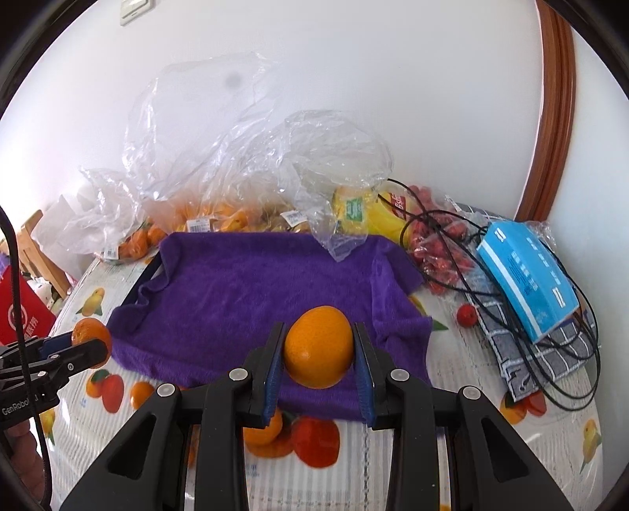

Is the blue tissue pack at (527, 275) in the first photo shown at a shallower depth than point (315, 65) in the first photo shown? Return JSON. {"result": true}
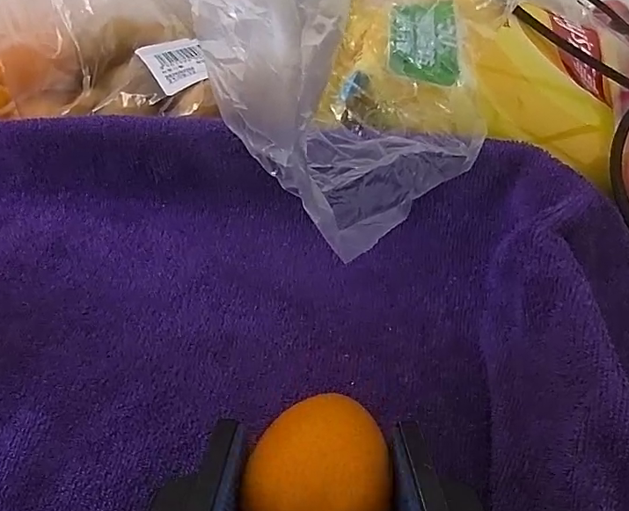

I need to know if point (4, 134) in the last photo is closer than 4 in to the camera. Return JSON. {"result": false}
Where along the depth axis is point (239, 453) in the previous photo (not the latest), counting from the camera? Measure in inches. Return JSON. {"result_in": 1.8}
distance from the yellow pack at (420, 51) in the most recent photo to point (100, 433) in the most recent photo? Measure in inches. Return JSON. {"result_in": 6.1}
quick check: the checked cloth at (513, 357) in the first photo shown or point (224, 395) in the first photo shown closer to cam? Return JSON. {"result": "point (224, 395) in the first photo shown"}
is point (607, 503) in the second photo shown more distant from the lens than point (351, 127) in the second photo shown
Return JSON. {"result": false}
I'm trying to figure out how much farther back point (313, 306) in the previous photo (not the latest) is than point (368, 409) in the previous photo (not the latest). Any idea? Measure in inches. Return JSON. {"result_in": 8.1}
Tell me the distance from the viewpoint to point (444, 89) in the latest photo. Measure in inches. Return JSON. {"result_in": 6.6}
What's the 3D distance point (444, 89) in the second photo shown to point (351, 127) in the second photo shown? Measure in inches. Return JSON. {"result_in": 1.4}
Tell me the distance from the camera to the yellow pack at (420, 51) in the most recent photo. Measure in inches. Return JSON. {"result_in": 6.8}
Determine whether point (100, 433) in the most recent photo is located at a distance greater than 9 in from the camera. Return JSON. {"result": false}
